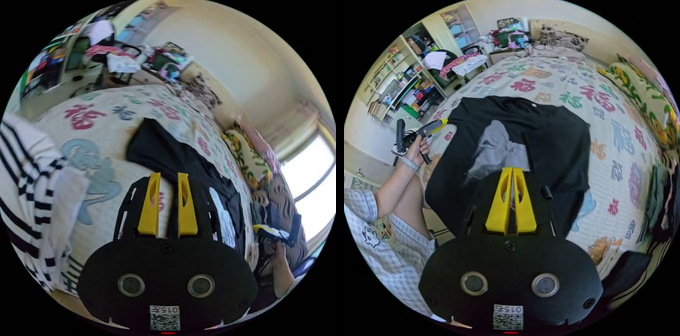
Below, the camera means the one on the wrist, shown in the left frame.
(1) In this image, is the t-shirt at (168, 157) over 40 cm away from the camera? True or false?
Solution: false
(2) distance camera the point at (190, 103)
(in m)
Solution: 1.164 m
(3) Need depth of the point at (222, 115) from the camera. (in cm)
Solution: 174.9 cm
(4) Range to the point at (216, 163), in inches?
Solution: 24.3 in
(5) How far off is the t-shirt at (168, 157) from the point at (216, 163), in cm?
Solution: 44.0 cm
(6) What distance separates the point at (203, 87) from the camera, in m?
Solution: 1.317 m
